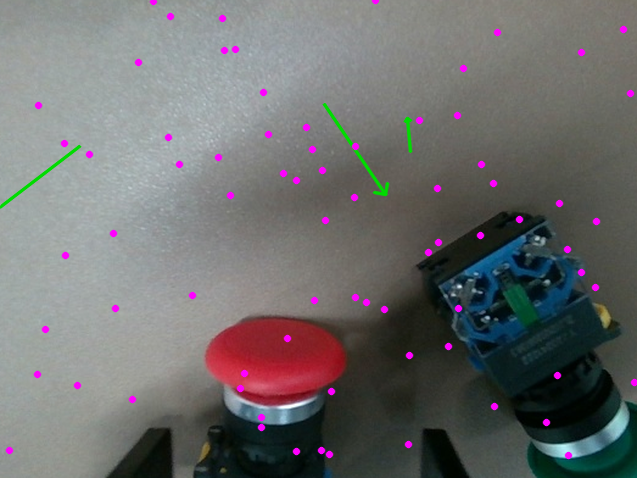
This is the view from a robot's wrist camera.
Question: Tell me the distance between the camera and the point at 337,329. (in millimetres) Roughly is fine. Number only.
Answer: 150

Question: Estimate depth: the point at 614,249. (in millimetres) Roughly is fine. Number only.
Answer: 147

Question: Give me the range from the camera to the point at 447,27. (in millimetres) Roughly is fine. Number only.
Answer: 137

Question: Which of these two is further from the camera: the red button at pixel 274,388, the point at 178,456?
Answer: point at 178,456

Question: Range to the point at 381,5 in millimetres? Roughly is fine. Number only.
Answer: 136

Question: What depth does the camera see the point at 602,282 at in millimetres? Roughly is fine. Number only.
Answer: 149

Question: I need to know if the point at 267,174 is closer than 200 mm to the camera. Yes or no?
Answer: yes

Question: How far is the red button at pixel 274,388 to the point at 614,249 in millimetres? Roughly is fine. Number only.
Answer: 114

